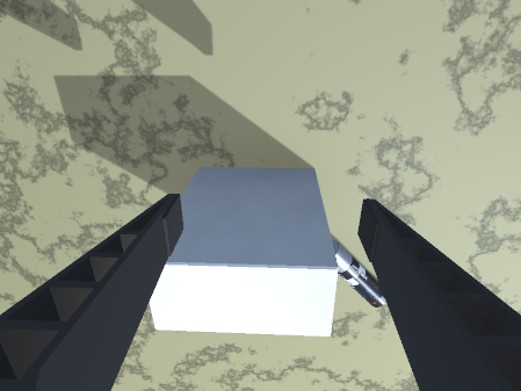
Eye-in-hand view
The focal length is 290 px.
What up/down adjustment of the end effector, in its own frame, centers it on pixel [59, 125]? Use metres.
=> up by 0.007 metres
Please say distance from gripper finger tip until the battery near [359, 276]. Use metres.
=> about 0.148 metres
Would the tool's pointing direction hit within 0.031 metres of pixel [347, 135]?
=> no
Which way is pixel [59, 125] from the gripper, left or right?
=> left
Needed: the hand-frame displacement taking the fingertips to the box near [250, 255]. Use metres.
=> left by 0.009 metres, then down by 0.023 metres, then forward by 0.003 metres
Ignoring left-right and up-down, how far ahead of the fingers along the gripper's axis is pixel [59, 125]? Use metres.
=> about 0.099 metres
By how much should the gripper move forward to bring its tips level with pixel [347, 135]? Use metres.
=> about 0.094 metres
